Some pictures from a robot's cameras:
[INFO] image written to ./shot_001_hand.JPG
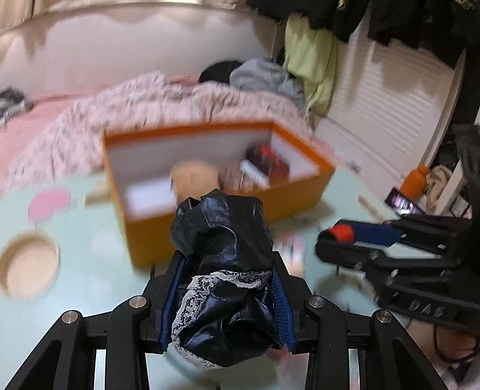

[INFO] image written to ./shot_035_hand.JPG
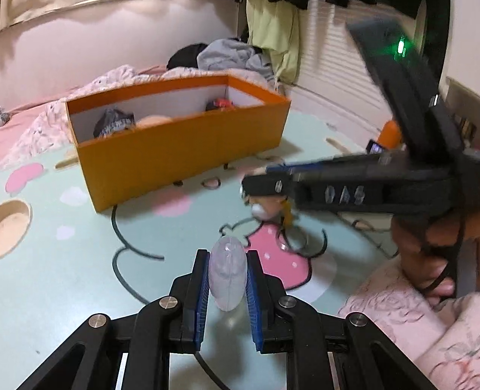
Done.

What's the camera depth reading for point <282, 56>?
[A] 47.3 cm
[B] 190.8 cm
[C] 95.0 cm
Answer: C
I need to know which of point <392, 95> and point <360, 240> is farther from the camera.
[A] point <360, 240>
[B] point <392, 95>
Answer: A
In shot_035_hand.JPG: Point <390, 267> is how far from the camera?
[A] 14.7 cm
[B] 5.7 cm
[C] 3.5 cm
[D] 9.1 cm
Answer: A
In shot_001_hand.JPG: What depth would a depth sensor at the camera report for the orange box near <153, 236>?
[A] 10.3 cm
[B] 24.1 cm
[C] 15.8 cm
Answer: C
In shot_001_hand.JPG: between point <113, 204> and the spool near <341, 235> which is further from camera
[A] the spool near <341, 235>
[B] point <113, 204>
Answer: B
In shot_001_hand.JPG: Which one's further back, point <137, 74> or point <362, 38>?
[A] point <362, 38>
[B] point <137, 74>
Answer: B
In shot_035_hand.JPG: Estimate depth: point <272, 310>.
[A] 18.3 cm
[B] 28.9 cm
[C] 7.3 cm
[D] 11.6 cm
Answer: C
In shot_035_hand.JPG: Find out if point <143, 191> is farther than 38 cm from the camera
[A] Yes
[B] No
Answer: B
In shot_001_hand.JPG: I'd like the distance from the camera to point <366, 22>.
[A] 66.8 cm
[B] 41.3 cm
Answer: A
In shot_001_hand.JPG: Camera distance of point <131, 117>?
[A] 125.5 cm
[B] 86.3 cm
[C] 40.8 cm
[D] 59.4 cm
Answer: D
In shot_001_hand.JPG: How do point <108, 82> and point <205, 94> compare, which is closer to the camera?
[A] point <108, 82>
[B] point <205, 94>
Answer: B
